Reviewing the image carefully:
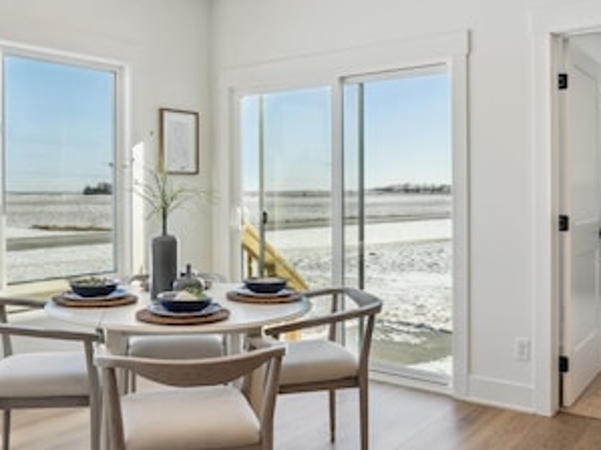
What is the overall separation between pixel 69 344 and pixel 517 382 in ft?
8.32

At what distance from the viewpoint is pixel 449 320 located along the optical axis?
3870 millimetres

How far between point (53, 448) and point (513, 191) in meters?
2.64

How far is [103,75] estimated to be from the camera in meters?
4.18

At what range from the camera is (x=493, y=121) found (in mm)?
3542

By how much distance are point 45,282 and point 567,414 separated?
306cm

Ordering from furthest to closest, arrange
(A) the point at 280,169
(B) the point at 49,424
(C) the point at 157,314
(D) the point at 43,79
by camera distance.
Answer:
1. (A) the point at 280,169
2. (D) the point at 43,79
3. (B) the point at 49,424
4. (C) the point at 157,314

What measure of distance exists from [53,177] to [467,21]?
8.60 ft

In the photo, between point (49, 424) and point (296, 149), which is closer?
point (49, 424)

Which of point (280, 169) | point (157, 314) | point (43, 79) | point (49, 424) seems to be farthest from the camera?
point (280, 169)

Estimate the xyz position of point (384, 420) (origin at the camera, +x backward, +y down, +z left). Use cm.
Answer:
(-333, 100, -43)

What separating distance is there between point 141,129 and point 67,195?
68 cm

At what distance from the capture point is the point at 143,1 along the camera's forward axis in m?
4.29

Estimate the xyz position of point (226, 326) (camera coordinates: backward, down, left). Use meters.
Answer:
(-2.14, 0.33, 0.25)

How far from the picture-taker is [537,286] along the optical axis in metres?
3.43

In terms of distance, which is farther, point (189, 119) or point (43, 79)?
point (189, 119)

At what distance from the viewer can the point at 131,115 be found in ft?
14.0

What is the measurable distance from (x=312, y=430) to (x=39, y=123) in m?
2.40

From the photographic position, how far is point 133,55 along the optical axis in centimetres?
422

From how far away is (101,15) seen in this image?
4.03m

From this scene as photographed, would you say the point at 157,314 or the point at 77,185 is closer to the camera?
the point at 157,314

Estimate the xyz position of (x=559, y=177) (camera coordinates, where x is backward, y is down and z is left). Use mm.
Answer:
(-3420, -254, -1366)

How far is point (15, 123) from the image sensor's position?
372cm
